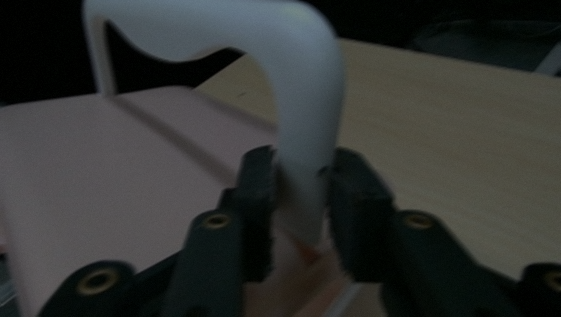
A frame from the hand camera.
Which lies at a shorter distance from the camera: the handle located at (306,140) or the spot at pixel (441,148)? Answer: It's the handle located at (306,140).
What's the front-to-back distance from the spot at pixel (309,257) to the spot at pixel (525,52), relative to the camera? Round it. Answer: Depth difference is 53 inches.
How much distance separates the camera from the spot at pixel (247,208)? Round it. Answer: I'd say 3 inches.
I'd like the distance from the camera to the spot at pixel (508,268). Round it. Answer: It's about 10 inches away.
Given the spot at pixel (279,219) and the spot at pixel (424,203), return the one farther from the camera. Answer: The spot at pixel (424,203) is farther.
